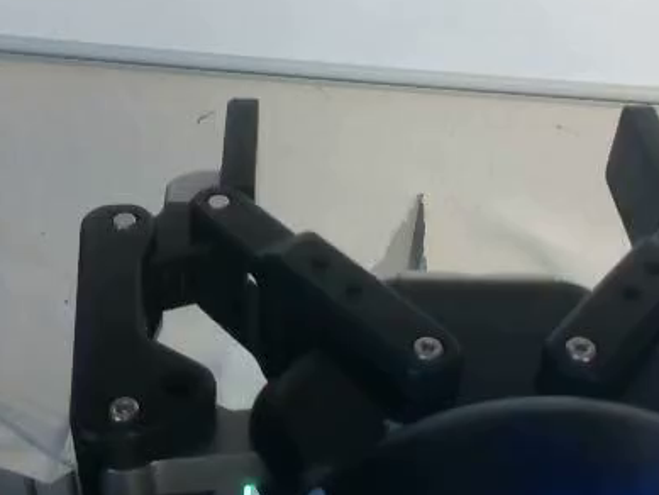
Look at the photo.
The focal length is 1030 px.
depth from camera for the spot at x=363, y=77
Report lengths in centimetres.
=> About 61.9 cm from the camera.
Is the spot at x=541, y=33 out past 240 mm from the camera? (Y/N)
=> Y
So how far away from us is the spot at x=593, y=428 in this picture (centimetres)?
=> The depth is 11.5 cm.
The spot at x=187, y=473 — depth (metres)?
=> Approximately 0.143 m.
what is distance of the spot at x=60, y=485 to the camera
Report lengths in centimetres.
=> 96.8 cm, roughly.
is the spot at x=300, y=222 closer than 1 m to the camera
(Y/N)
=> Y
